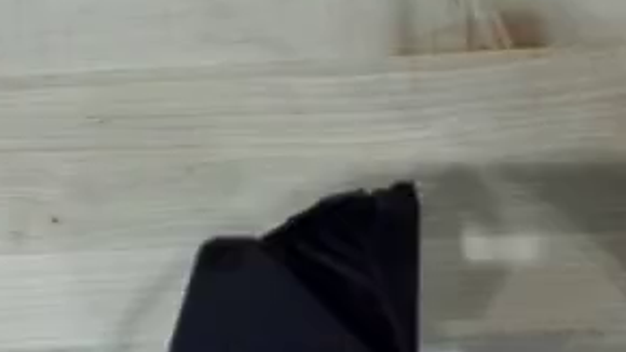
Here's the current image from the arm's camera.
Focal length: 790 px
- Compute the norm of the vector from pixel (x=361, y=158) to pixel (x=488, y=253). Use cm.
- approx. 7.7 cm
- What's the distance between pixel (x=406, y=106) and pixel (x=529, y=182) (cm)?
- approx. 7.1 cm
- Would you say pixel (x=195, y=232) sits under 69 cm away from the camera?
- yes
- What is the distance between the camera and pixel (x=257, y=48) (cm)?
- approx. 40.2 cm
